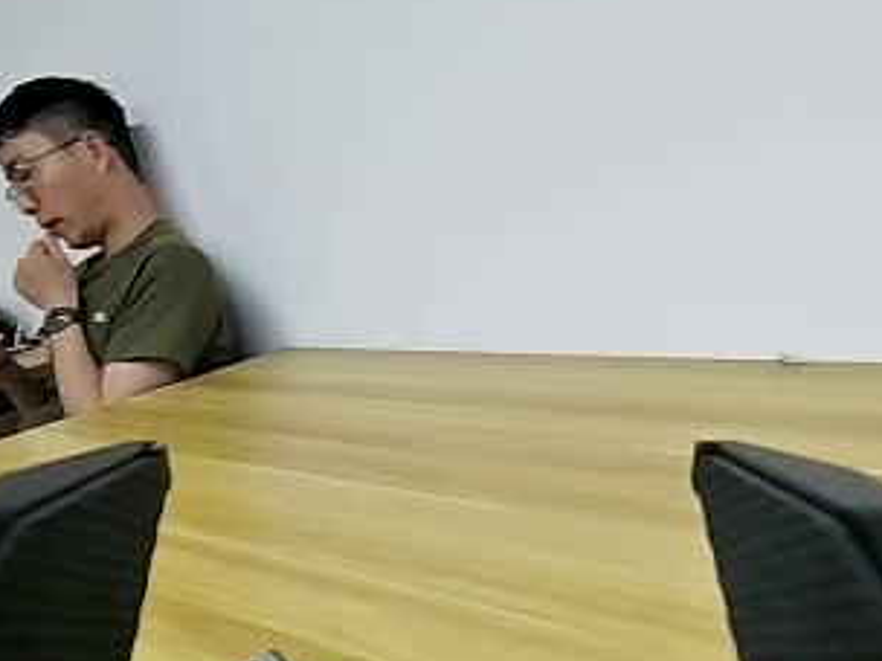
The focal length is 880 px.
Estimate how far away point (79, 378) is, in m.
1.163
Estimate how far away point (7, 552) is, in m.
0.070
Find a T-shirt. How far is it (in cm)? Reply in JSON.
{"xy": [155, 305], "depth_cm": 115.3}
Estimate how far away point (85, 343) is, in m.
1.187
